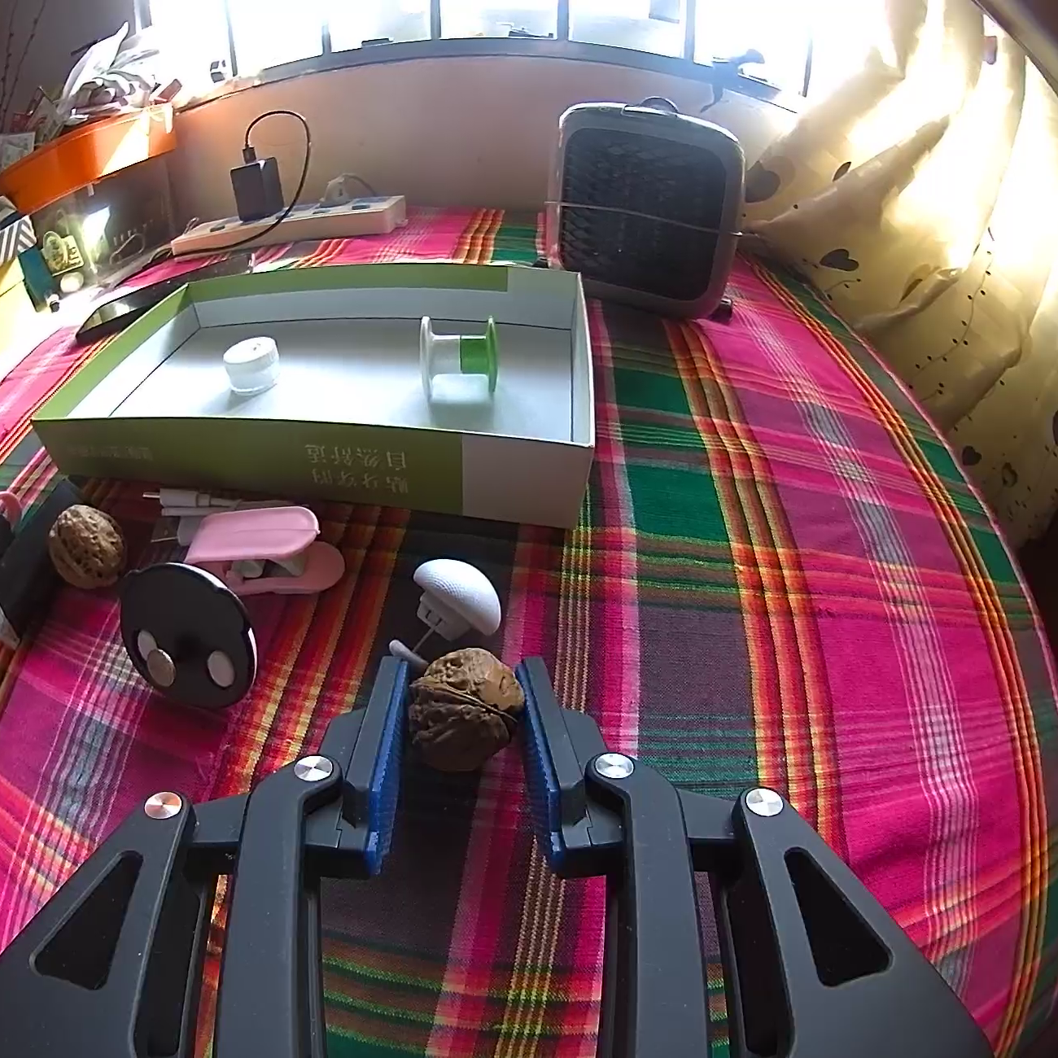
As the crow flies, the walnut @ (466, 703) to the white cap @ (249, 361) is 18.7 cm.
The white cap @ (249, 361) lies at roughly 20.8 cm from the camera.
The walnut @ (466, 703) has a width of 2.7 cm.
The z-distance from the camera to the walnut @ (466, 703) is 10.2 cm.
